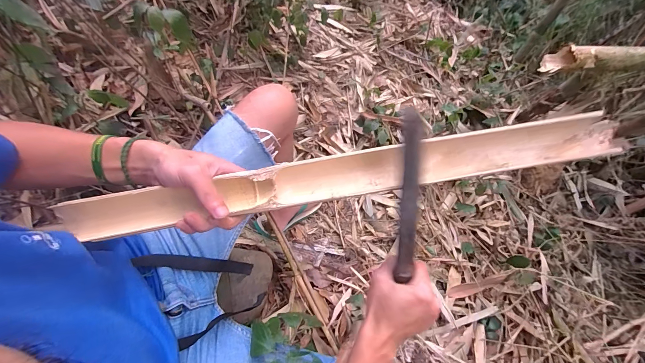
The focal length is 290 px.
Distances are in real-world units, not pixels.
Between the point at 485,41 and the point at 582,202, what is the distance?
1225 millimetres

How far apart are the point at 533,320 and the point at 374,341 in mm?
1075

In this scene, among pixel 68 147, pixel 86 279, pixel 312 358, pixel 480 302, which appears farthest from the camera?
pixel 480 302

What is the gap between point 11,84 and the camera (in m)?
0.771

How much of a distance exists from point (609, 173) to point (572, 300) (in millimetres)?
997

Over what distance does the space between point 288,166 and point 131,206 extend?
0.193 meters

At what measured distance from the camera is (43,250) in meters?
0.268

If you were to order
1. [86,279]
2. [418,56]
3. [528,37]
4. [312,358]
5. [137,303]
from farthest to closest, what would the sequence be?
1. [528,37]
2. [418,56]
3. [312,358]
4. [137,303]
5. [86,279]

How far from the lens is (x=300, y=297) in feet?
2.843

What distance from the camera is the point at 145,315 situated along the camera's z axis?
0.391 metres

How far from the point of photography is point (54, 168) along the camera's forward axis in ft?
1.145

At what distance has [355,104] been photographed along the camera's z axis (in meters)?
1.345

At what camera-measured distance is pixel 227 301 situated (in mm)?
669

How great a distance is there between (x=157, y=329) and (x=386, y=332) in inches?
11.99

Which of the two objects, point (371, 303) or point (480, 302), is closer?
point (371, 303)

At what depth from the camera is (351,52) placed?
4.731ft

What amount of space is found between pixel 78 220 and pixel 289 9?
144.3cm

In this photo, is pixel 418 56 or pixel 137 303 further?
pixel 418 56

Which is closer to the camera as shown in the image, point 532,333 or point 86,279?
point 86,279

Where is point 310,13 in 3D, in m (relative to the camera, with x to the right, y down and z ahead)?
(-0.067, -0.900, 1.570)

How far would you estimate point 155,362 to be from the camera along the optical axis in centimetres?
36.2

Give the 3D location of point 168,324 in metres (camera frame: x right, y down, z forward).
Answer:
(-0.218, 0.202, 0.415)

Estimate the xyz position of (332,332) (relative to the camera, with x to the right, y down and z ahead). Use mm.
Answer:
(28, 428, 830)
